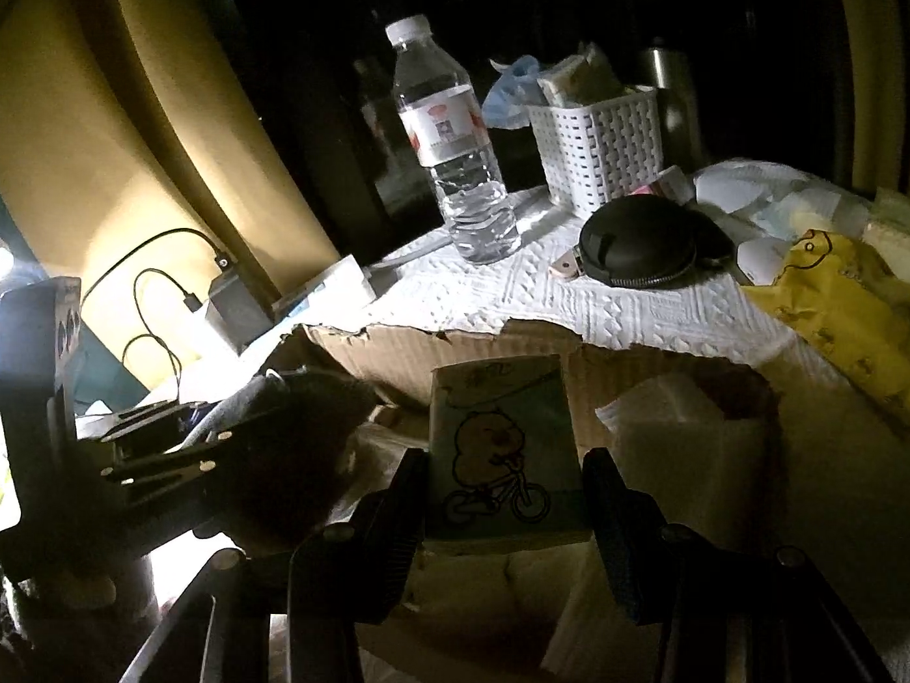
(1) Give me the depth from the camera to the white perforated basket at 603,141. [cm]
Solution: 29.6
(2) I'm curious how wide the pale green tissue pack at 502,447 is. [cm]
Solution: 4.3
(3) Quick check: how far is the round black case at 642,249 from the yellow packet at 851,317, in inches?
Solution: 5.6
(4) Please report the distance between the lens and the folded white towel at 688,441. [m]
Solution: 0.127
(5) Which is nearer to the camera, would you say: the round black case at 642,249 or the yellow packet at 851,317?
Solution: yellow packet
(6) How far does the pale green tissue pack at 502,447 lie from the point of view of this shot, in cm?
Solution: 11.2
